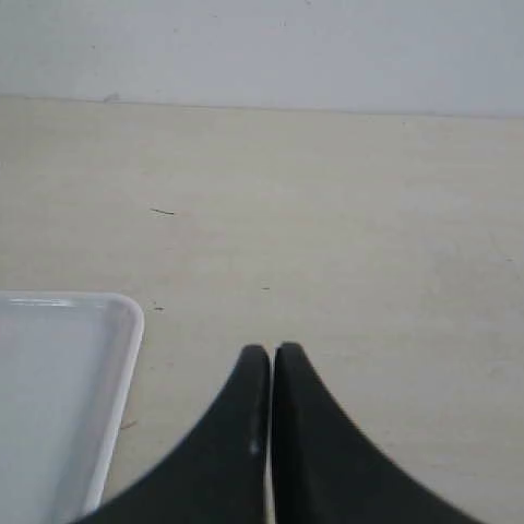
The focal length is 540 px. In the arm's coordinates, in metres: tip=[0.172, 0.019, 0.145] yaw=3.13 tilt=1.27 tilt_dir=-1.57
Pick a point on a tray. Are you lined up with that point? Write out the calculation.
Tray: at (32, 368)
Where the gripper would land, going straight down: below the image
Offset right in the image ≈ -0.149 m
Offset up in the image ≈ 0.138 m
Image right, in the arm's axes = (cos(yaw), sin(yaw)) = (cos(3.13), sin(3.13)) = (-1.000, 0.012)
Image up, in the arm's axes = (-sin(yaw), cos(yaw)) = (-0.012, -1.000)
Move = offset right × image right + offset up × image up = -0.149 × (-1.000, 0.012) + 0.138 × (-0.012, -1.000) = (0.147, -0.140) m
Target = tip + move = (0.172, 0.019) + (0.147, -0.140) = (0.319, -0.121) m
Distance to move = √(0.147² + (-0.140)²) = 0.203 m
Lined up (within 0.02 m)? 0.203 ≥ 0.02, so no
